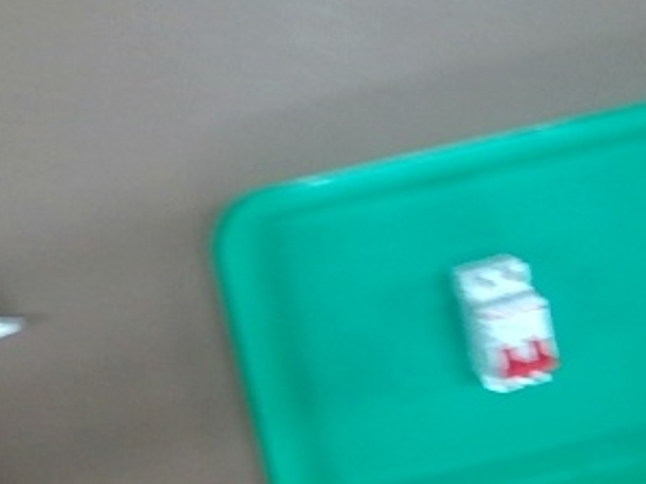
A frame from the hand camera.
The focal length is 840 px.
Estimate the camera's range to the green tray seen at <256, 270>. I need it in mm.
It's roughly 518 mm from the lens.

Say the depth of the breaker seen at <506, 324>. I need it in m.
Close to 0.483 m.

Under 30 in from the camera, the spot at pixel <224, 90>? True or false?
True.

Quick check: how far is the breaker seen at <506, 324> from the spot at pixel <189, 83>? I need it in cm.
That's roughly 23.3 cm.

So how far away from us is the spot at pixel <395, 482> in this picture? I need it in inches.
It's roughly 22.0 in from the lens.

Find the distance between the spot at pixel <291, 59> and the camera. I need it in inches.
About 20.1 in.

